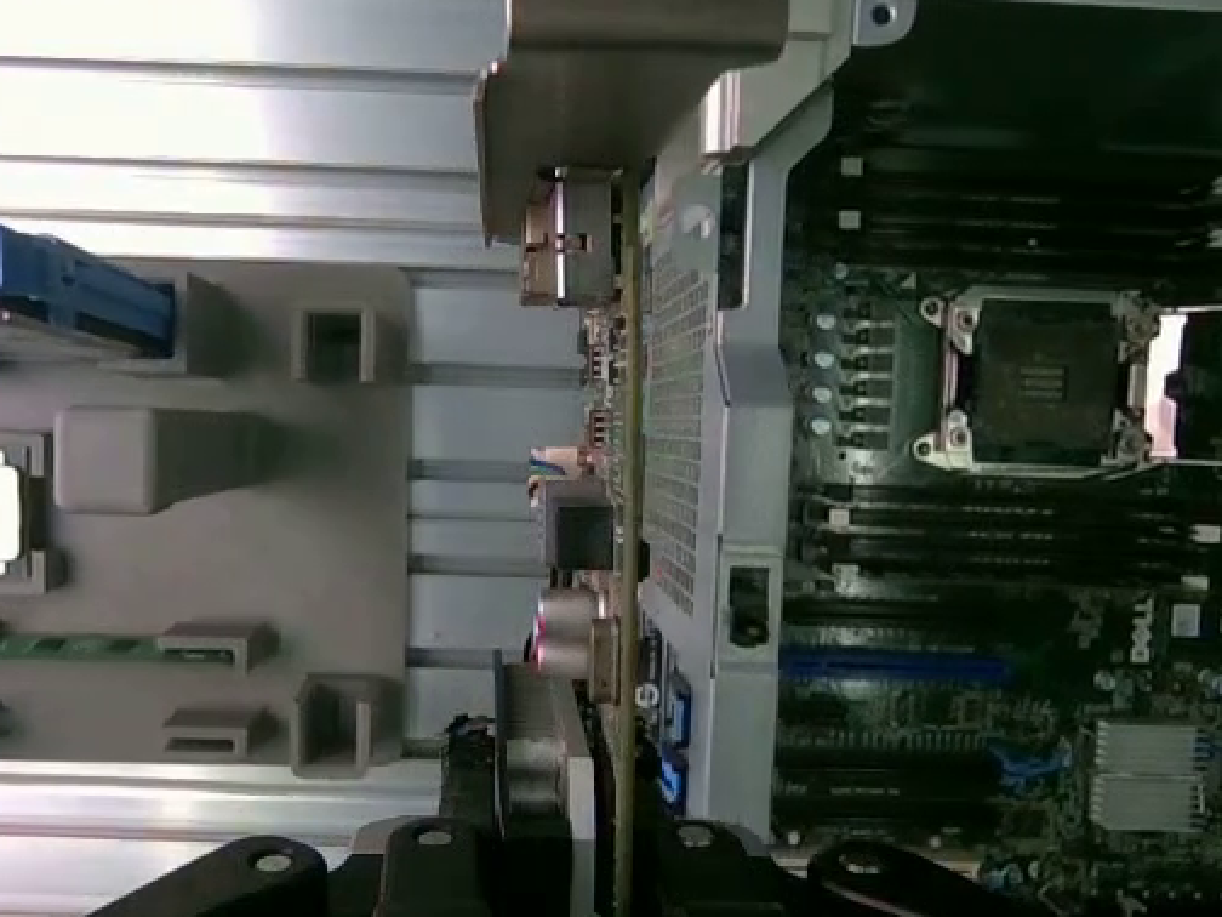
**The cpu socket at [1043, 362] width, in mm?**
I'd estimate 82 millimeters.

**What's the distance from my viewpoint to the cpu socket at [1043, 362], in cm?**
I'd say 38 centimeters.

